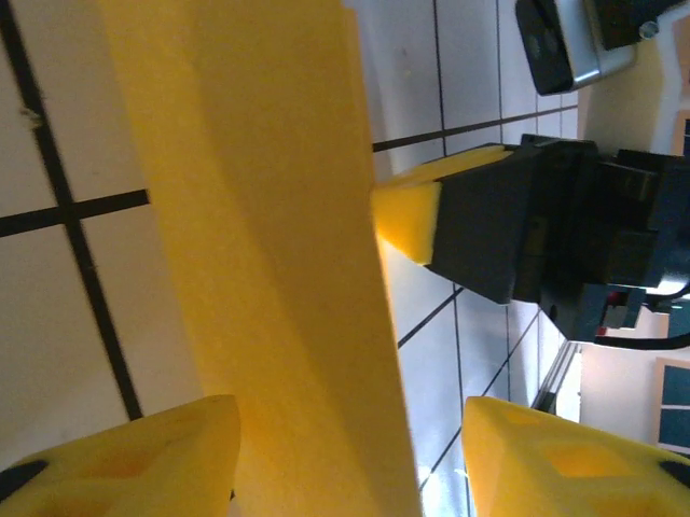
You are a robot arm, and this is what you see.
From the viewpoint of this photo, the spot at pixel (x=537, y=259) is 16.4 cm away.
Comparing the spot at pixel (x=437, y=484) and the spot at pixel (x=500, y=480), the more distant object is the spot at pixel (x=437, y=484).
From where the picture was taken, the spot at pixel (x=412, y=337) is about 23.4 cm away.
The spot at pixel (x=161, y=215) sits 11.0 cm from the camera.
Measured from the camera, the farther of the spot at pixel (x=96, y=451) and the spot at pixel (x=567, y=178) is the spot at pixel (x=567, y=178).
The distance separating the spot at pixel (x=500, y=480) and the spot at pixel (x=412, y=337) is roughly 16.0 cm.
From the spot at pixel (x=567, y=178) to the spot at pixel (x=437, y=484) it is 21.2 cm.
